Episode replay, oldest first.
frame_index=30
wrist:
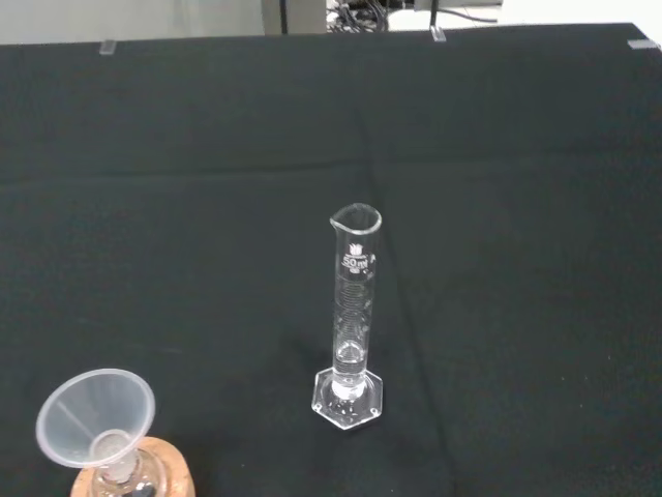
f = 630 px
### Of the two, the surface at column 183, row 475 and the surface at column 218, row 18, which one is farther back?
The surface at column 218, row 18.

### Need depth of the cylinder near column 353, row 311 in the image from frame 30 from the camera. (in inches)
16.7 in.

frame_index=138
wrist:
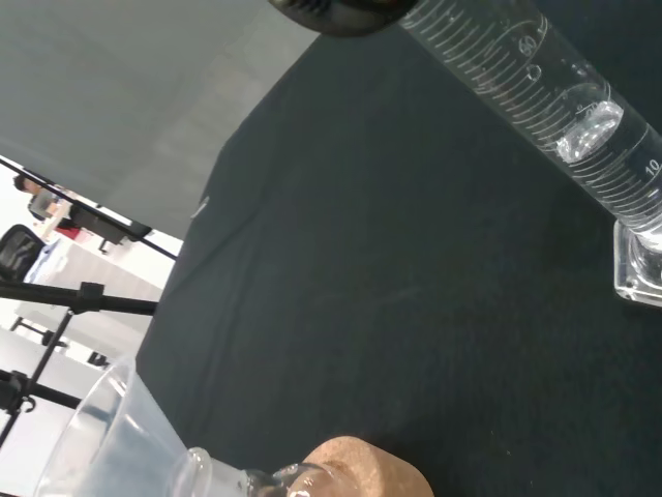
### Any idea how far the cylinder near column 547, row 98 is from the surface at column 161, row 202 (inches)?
44.0 in.

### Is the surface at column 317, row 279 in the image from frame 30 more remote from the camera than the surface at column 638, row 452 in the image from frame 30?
Yes.

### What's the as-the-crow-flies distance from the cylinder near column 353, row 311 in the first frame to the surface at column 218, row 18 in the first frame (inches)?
57.4 in.

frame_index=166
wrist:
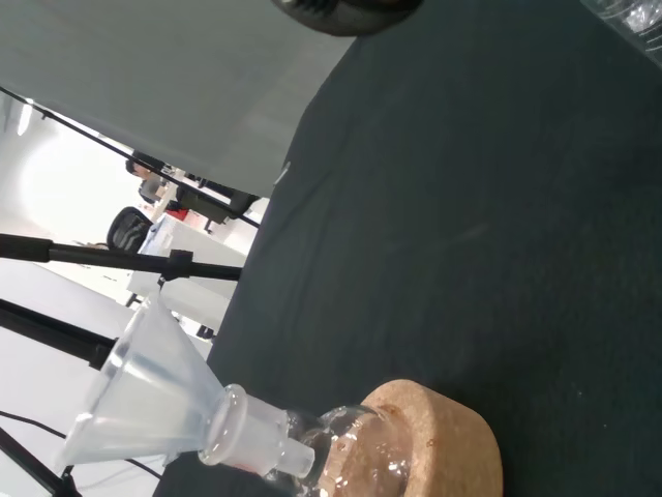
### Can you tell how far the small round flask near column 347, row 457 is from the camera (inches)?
8.5 in.

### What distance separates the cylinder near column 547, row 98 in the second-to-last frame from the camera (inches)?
6.9 in.

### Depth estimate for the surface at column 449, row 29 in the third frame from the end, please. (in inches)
38.9 in.

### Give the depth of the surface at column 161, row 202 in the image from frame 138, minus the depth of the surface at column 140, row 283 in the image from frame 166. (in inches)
-64.5 in.

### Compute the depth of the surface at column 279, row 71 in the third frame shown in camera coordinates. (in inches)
40.2 in.

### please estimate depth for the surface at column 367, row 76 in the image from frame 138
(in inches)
23.5 in.

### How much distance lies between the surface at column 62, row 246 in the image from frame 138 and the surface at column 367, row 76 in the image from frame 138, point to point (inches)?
93.0 in.

